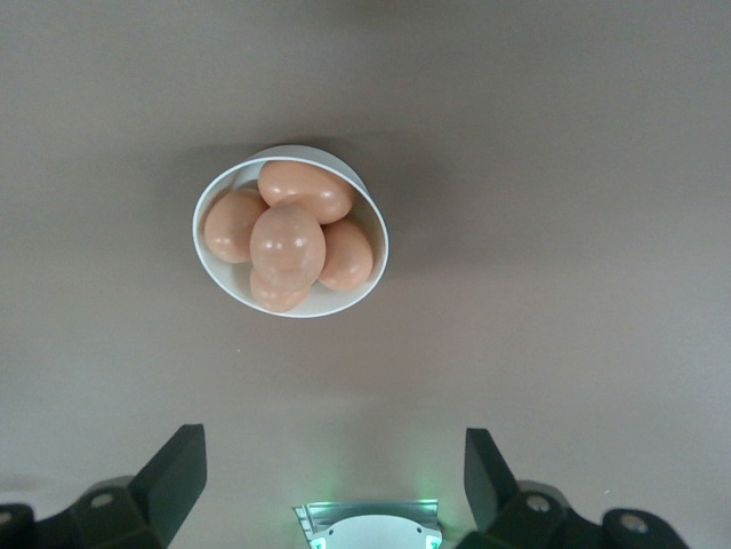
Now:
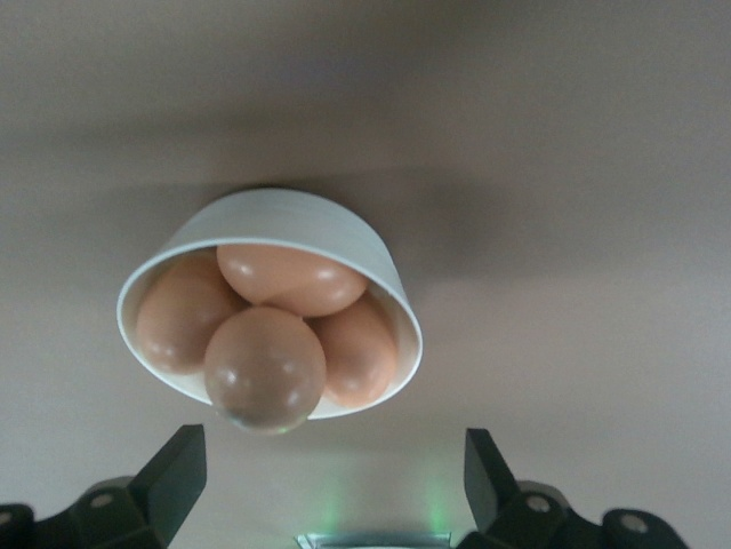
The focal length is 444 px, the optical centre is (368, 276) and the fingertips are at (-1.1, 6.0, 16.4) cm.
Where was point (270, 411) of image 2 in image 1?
[290, 267]
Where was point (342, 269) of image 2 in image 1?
[337, 187]
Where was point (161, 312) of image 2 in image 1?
[221, 216]
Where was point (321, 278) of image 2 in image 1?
[323, 196]
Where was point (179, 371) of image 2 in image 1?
[231, 257]
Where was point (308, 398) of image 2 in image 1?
[314, 266]
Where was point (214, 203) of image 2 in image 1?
[258, 152]
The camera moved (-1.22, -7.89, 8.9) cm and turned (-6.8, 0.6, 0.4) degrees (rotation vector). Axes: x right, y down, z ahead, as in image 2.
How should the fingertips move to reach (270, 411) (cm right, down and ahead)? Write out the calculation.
In image 1: (290, 267)
Lens distortion: small
Without the rotation = (290, 267) rotated by (6.8, -0.6, -0.4) degrees = (284, 214)
Parallax in y = 214 - 411 = -197 px
Pixels from centre = 214 - 276 = -62 px
Depth = (focal length × move down - pixels from centre × move ahead) / parallax = (444 × (-7.89) - (-62) × 8.9) / (-197) = (-3503.16 - (-551.8)) / (-197) = -2951.36 / (-197) = 15.0 cm
Right of the camera = (x - centre x) × depth / focal length = (270 - 368) × 15.0 / 444 = -3.3 cm
Down from the camera = (y - centre y) × depth / focal length = (411 - 276) × 15.0 / 444 = 4.6 cm
From the fingertips = (right, down, depth) - fingertips = (-3.3, 4.6, 15.0) - (-1.1, 6.0, 16.4) = (-2.2, -1.4, -1.4) cm
Between the fingers? maybe
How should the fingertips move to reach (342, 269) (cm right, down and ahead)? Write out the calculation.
In image 1: (337, 187)
Lens distortion: small
Without the rotation = (337, 187) rotated by (6.8, -0.6, -0.4) degrees = (330, 131)
Parallax in y = 131 - 269 = -138 px
Pixels from centre = 131 - 276 = -145 px
Depth = (focal length × move down - pixels from centre × move ahead) / parallax = (444 × (-7.89) - (-145) × 8.9) / (-138) = (-3503.16 - (-1290.5)) / (-138) = -2212.66 / (-138) = 16.0 cm
Right of the camera = (x - centre x) × depth / focal length = (342 - 368) × 16.0 / 444 = -0.9 cm
Down from the camera = (y - centre y) × depth / focal length = (269 - 276) × 16.0 / 444 = -0.3 cm
From the fingertips = (right, down, depth) - fingertips = (-0.9, -0.3, 16.0) - (-1.1, 6.0, 16.4) = (0.2, -6.3, -0.4) cm
Between the fingers? no
